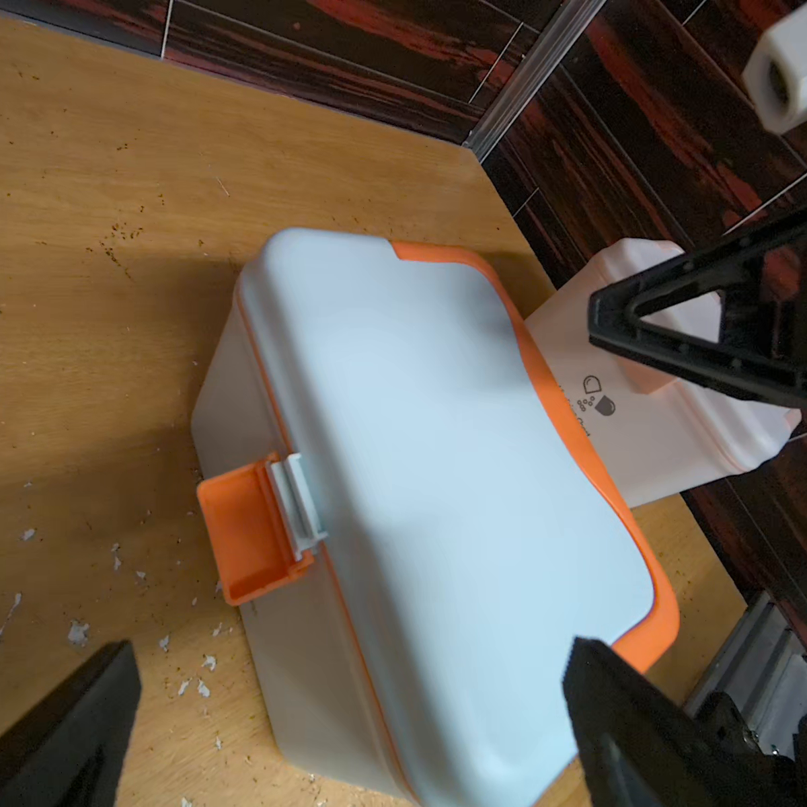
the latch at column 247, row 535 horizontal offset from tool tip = left 3.1 centimeters
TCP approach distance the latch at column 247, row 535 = 5.1 centimeters
